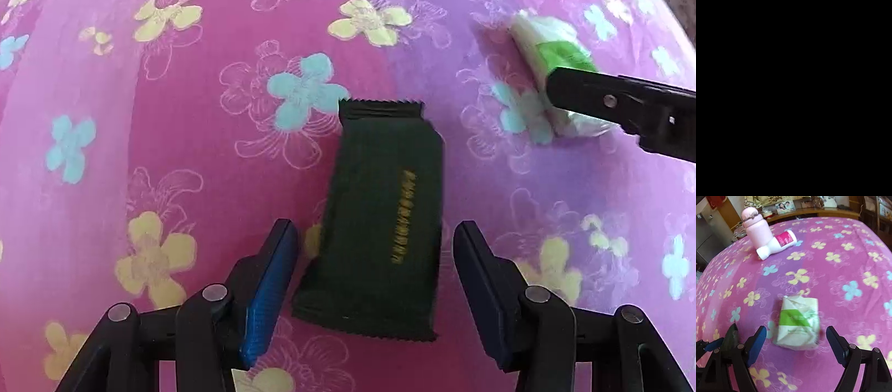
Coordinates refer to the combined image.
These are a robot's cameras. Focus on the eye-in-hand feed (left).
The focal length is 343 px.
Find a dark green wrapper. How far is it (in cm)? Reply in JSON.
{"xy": [379, 222], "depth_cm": 11.5}
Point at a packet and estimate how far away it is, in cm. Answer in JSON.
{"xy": [552, 57], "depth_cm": 16.4}
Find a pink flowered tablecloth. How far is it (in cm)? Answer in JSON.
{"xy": [157, 61], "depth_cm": 14.5}
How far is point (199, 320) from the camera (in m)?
0.065
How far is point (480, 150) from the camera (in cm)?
15.5
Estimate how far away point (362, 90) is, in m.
0.157
